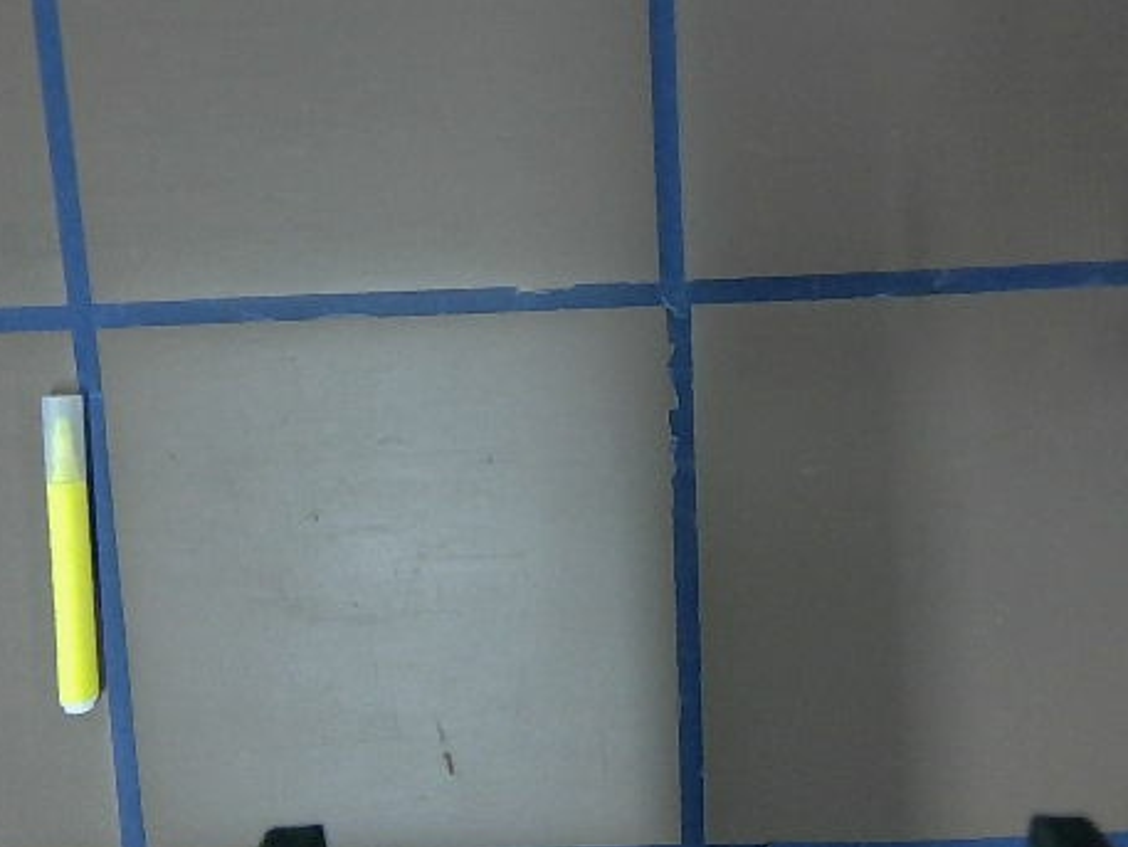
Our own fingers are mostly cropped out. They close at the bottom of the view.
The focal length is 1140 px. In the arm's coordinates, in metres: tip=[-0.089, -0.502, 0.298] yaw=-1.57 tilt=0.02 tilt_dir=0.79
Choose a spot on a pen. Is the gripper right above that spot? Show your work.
Pen: at (62, 411)
Where the gripper would land: (626, 497)
Offset right in the picture: about -0.226 m
Offset up in the picture: about 0.040 m
Picture right, in the arm's axes = (cos(yaw), sin(yaw)) = (cos(-1.57), sin(-1.57)) = (0.001, -1.000)
Picture up, in the arm's axes = (-sin(yaw), cos(yaw)) = (1.000, 0.001)
Move = offset right * picture right + offset up * picture up = -0.226 * (0.001, -1.000) + 0.040 * (1.000, 0.001) = (0.040, 0.226) m
Goal = tip + move = (-0.089, -0.502) + (0.040, 0.226) = (-0.049, -0.276) m
Length of the move = sqrt(0.040^2 + 0.226^2) = 0.230 m
Lined up (within 0.02 m)? 0.230 >= 0.02, so no
